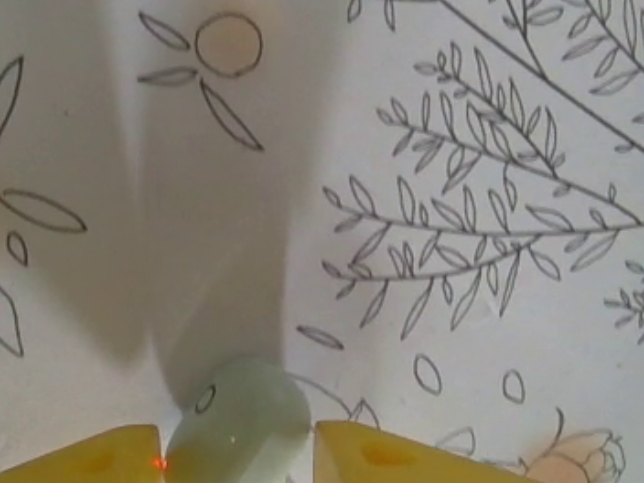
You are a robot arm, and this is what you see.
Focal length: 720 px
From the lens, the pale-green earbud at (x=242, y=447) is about 3.7 inches away.
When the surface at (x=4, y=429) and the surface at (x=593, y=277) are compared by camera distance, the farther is the surface at (x=593, y=277).
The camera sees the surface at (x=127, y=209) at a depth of 3.5 inches.
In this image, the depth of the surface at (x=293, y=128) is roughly 3.7 inches.
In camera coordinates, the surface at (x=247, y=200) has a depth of 3.7 inches.
